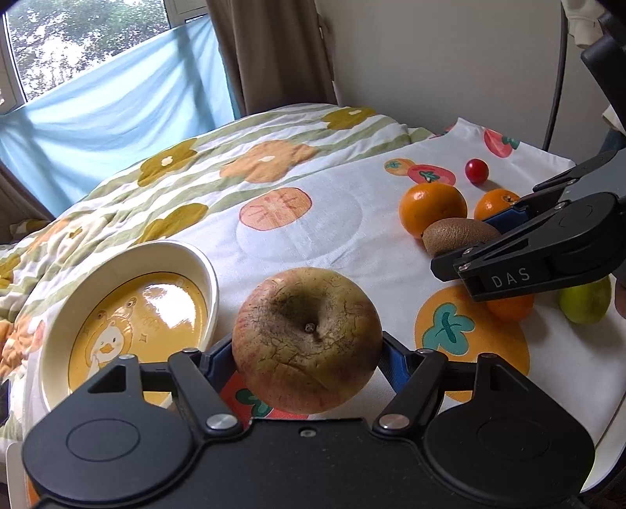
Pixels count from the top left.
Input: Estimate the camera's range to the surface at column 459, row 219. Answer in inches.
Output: 7.3 inches.
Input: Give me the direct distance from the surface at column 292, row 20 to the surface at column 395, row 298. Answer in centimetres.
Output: Straight line: 149.6 centimetres.
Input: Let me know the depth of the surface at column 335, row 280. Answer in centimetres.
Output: The surface at column 335, row 280 sits about 12.8 centimetres away.
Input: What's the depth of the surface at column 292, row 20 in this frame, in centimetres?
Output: Roughly 103.3 centimetres.
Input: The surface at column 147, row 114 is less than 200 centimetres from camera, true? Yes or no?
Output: Yes.
